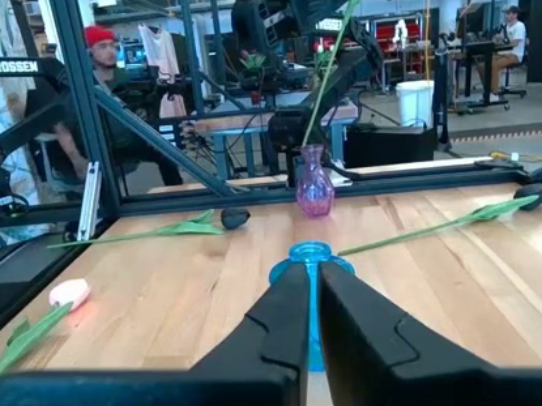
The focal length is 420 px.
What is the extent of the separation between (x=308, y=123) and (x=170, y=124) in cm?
162.0

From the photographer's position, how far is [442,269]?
1.581 feet

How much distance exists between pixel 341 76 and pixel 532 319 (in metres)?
0.498

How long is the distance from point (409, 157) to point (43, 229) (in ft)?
7.722

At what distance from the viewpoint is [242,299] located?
46.8cm

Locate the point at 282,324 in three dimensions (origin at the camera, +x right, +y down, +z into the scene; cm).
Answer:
(0.2, 2.0, 7.0)

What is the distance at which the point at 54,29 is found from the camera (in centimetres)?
69.4

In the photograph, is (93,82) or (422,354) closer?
(422,354)

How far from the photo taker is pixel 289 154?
0.754m

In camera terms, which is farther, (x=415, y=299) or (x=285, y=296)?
(x=415, y=299)

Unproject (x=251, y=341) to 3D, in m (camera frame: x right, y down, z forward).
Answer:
(-0.003, 0.021, 0.064)

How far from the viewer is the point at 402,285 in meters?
0.458

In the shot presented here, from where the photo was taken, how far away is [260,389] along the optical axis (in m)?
0.034

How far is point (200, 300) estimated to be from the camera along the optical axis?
18.70 inches

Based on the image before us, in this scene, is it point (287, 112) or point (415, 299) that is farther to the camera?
point (287, 112)

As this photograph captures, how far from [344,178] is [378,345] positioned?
2.403 feet

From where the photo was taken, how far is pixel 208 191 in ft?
2.701
